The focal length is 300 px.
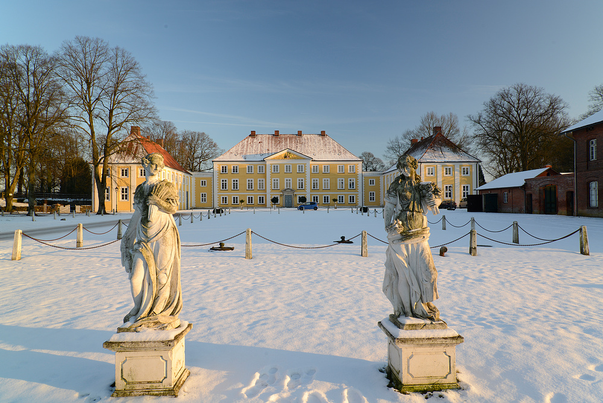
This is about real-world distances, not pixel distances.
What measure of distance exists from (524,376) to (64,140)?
31220mm

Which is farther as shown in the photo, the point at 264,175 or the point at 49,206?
the point at 264,175

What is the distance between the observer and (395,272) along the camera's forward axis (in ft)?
10.1

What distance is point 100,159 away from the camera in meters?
29.3

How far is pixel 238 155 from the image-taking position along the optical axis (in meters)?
55.4

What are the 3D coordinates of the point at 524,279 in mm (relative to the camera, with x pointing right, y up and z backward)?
(4942, -1732, -6609)

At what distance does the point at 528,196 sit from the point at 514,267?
26697 mm

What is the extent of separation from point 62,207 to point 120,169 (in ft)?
33.1

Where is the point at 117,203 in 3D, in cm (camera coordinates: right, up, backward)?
(-2639, -30, -4269)

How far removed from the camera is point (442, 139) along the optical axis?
48.3 meters

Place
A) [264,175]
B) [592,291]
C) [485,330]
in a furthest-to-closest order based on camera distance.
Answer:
1. [264,175]
2. [592,291]
3. [485,330]

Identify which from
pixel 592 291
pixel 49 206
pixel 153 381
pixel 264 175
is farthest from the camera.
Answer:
pixel 264 175

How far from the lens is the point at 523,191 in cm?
2912

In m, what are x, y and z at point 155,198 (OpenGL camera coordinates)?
(-1.42, 0.03, -2.90)

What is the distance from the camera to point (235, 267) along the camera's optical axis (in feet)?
26.3

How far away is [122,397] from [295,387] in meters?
1.65

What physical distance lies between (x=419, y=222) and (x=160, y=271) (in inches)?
104

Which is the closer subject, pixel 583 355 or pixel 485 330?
pixel 583 355

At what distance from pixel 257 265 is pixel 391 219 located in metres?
5.72

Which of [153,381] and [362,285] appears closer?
[153,381]

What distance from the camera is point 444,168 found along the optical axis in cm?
4675

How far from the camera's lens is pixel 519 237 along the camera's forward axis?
13.1 metres

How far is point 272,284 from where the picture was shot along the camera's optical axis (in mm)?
6406
